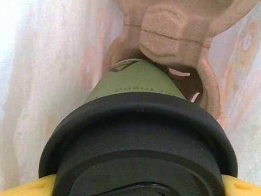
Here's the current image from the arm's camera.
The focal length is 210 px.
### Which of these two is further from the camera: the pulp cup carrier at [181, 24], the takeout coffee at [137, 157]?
pulp cup carrier

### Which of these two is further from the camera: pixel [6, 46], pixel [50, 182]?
pixel [6, 46]

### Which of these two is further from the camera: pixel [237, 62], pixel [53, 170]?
pixel [237, 62]

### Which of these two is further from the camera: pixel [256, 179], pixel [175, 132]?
pixel [256, 179]

